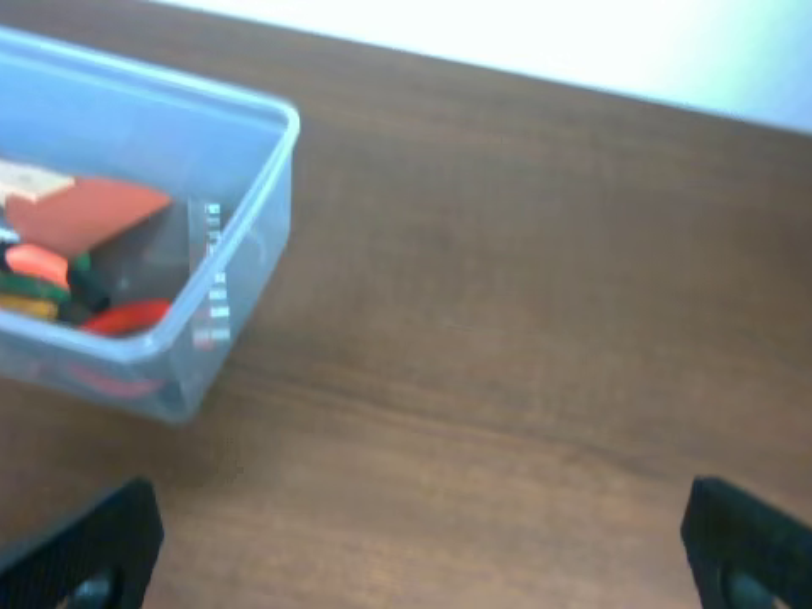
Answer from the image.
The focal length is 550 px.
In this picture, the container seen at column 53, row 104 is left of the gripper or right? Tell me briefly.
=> Confirmed: left.
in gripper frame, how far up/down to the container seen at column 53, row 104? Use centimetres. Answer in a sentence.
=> For the arm to point straight at the container seen at column 53, row 104, its up/down shift in the tool frame is 4.0 centimeters up.
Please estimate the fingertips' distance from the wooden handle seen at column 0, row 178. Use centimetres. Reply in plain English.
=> About 40.5 centimeters from the wooden handle seen at column 0, row 178.
